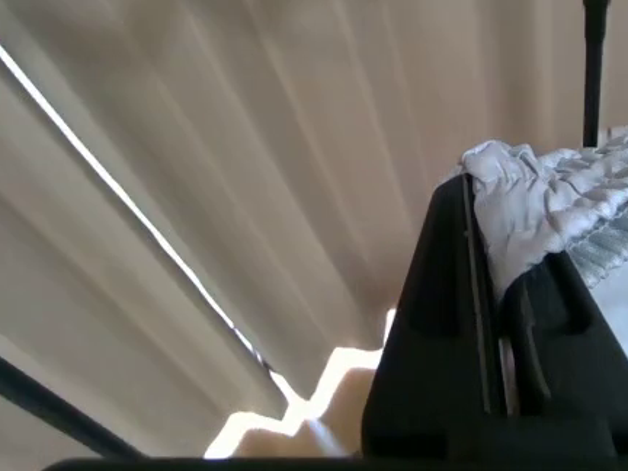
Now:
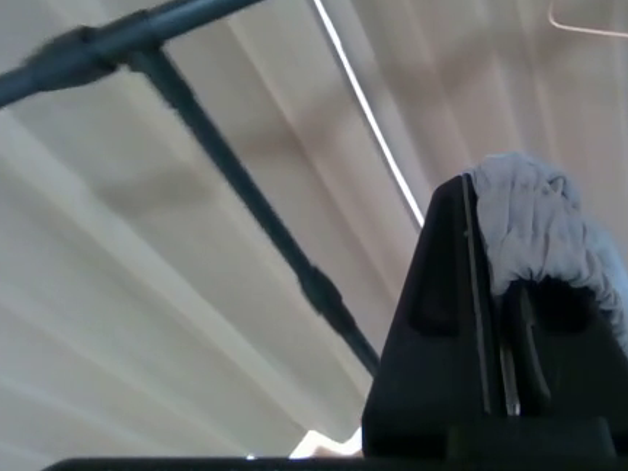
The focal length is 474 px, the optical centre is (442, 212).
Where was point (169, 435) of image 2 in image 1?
out of view
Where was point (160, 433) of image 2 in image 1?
out of view
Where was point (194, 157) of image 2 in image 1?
out of view
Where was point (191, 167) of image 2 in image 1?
out of view
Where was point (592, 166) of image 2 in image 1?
[349, 138]
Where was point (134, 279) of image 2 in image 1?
out of view
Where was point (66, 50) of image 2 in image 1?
out of view
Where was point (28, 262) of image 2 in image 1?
out of view
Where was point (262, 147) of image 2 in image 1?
out of view
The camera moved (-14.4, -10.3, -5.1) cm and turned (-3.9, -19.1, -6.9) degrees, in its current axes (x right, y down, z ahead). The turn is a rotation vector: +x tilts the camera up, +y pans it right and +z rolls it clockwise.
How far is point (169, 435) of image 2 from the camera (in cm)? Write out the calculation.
Same point in image 1: out of view, so can't triangulate
Estimated depth ≈ 113.9 cm
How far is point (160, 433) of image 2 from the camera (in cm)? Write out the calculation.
Same point in image 1: out of view, so can't triangulate
Estimated depth ≈ 112.4 cm
